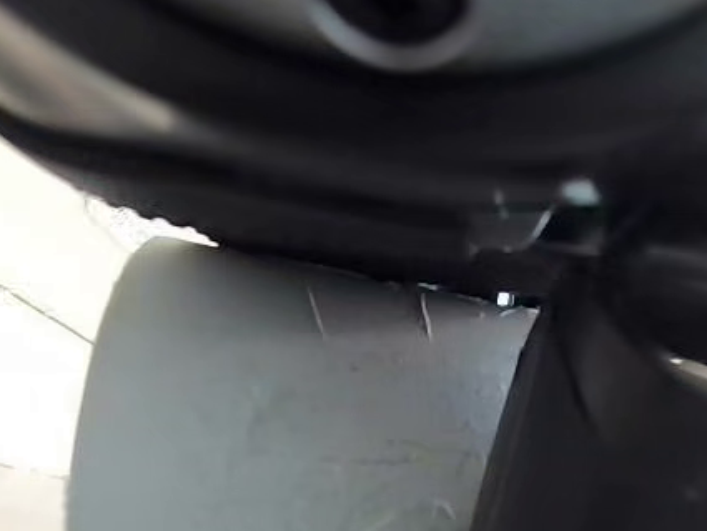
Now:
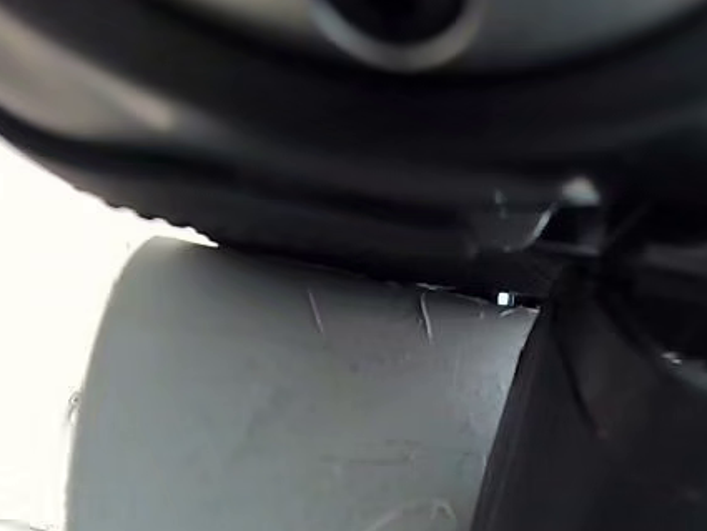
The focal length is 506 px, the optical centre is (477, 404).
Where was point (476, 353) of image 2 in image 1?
moved
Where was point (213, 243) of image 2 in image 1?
on the gripper
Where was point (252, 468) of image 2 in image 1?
moved
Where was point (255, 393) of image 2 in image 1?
moved
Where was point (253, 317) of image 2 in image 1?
moved
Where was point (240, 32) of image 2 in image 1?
on the gripper
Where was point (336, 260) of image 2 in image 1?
on the gripper
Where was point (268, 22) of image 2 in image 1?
on the gripper
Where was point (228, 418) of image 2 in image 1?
moved
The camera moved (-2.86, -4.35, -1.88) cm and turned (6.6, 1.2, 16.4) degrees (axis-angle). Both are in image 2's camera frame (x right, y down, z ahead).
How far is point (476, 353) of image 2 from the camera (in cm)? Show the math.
Match in image 1: it moved, so can't triangulate
Depth ~ 7.9 cm
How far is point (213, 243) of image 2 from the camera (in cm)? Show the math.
Match in image 1: it moves with the camera, so can't triangulate
Depth ~ 7.5 cm
